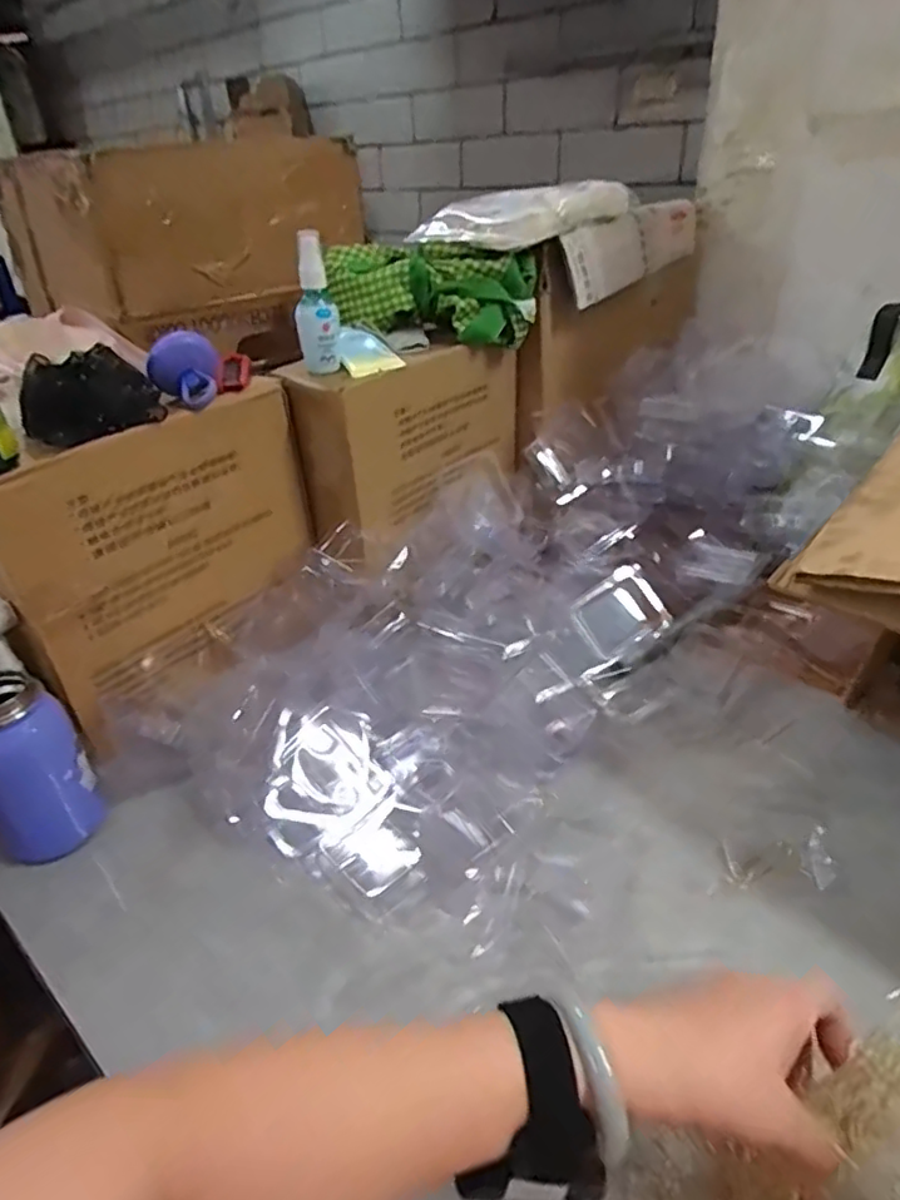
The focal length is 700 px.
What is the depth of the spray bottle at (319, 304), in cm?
65.6
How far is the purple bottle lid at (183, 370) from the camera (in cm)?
59.9
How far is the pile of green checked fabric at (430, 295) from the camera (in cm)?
74.8
